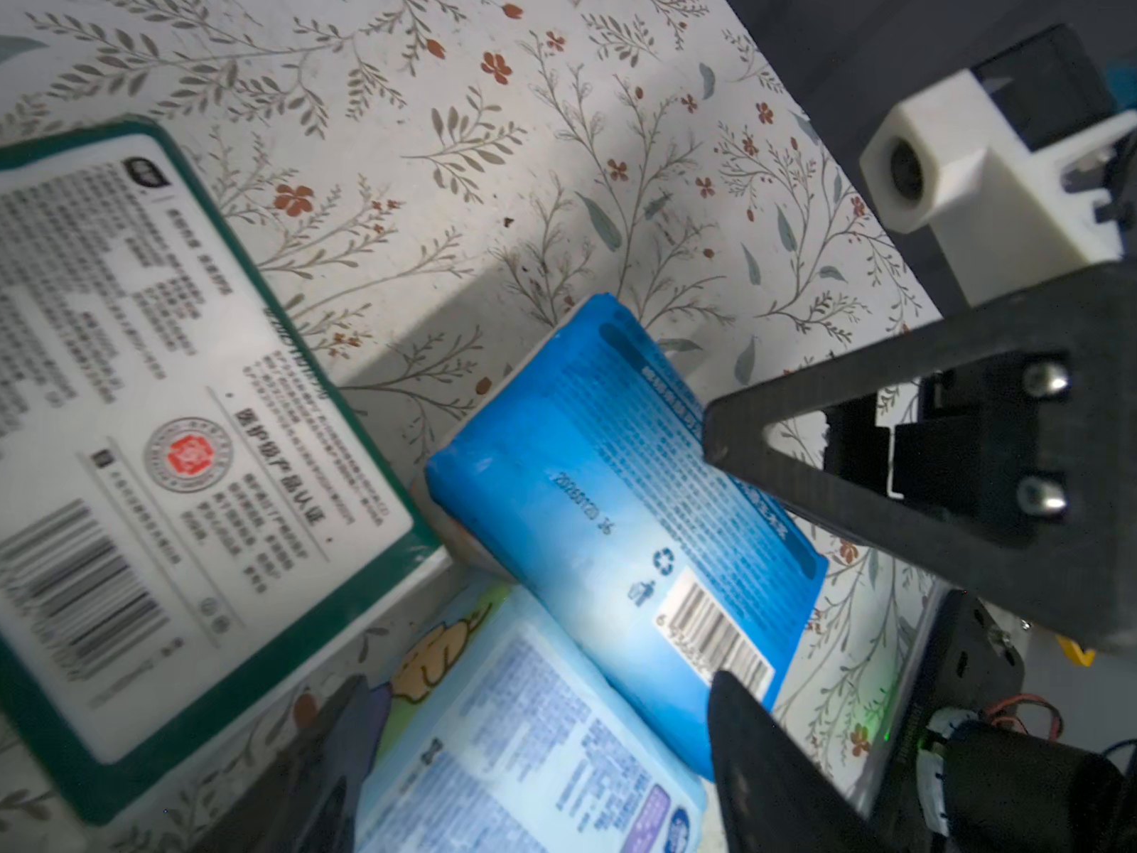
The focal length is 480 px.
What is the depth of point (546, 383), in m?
0.140
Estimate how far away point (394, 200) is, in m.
0.208
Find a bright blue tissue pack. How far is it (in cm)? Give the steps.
Pixel: (668, 561)
Opposite edges: (508, 382), (785, 671)
Apparent span = sqrt((785 - 508)^2 + (671 - 382)^2) = 400 px
Real span: about 12.5 cm
Depth = focal length * real span / apparent span = 480 * 12.5 / 400 = 15.0 cm
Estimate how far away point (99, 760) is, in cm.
9.8
